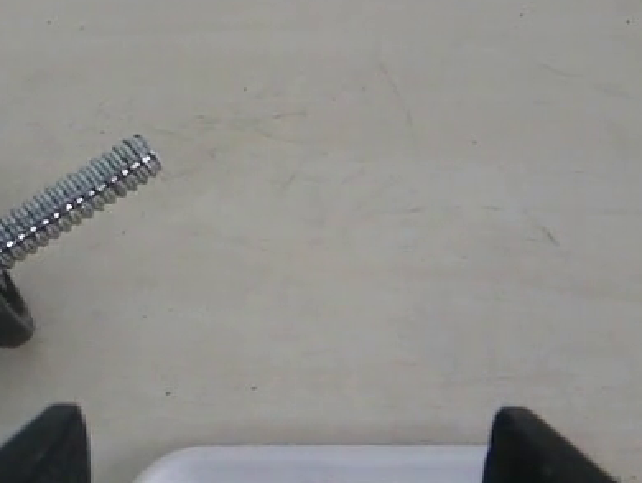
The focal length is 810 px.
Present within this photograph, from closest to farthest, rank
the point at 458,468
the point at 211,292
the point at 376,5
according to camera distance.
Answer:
1. the point at 458,468
2. the point at 211,292
3. the point at 376,5

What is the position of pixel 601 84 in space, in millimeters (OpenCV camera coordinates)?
(149, -83, 440)

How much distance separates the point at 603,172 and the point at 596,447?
0.144 meters

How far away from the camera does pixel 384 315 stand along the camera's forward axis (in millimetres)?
377

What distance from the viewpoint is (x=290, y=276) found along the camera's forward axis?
40.4 cm

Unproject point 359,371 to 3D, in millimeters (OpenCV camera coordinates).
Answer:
(17, 58, 361)

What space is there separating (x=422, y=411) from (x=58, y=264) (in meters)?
0.219

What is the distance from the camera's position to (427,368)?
1.165 feet

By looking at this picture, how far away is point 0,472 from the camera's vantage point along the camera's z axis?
0.301 ft

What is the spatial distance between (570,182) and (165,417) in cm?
22.4

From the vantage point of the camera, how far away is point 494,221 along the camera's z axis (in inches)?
15.66

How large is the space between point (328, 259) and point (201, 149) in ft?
0.401

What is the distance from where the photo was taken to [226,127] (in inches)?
19.15

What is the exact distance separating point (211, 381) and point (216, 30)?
27.5 cm

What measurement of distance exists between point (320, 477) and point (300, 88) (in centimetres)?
25.1

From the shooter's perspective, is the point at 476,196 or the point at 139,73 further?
the point at 139,73

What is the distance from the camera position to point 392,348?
14.37 inches

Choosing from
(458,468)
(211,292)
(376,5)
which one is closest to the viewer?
(458,468)

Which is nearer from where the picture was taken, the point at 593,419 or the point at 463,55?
the point at 593,419

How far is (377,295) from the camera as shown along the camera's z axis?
1.263 ft

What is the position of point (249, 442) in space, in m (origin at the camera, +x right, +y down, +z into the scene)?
(-0.031, 0.087, 0.351)

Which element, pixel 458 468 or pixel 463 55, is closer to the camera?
pixel 458 468

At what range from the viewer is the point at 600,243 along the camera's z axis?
377 mm
